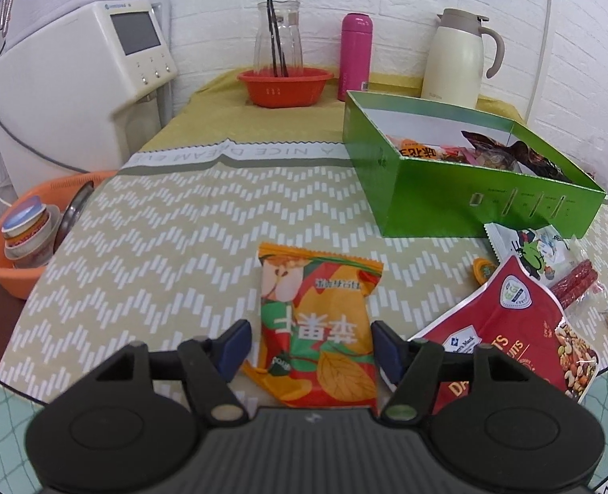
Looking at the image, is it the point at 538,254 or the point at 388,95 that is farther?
the point at 388,95

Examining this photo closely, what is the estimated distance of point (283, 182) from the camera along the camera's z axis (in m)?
0.292

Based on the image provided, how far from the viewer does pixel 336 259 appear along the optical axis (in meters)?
0.162

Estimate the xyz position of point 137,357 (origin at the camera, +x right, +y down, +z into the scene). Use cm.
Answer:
(-5.1, 3.3, 7.6)

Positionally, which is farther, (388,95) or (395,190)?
(388,95)

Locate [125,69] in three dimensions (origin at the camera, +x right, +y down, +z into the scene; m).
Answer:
(-0.308, -0.304, 0.371)

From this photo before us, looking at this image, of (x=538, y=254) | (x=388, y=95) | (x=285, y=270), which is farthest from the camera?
(x=388, y=95)

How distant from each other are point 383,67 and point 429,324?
648 mm

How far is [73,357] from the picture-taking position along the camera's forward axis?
0.139m

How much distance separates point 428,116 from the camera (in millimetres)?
356

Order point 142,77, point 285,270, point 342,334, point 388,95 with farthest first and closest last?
point 142,77, point 388,95, point 285,270, point 342,334

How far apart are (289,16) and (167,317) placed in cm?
52.6

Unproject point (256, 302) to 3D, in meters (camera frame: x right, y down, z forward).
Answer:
(-0.030, 0.035, 0.181)

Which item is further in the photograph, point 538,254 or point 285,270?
point 538,254

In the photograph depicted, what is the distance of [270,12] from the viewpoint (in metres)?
0.400

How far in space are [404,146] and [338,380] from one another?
0.230m

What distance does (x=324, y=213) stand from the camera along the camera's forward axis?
0.828 ft

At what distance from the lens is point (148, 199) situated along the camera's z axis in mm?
270

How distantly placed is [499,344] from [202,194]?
0.272 metres

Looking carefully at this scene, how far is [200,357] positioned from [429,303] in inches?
5.96

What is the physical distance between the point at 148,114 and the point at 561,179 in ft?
2.488

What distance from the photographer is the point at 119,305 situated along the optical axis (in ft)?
0.567

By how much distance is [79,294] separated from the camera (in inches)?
6.98
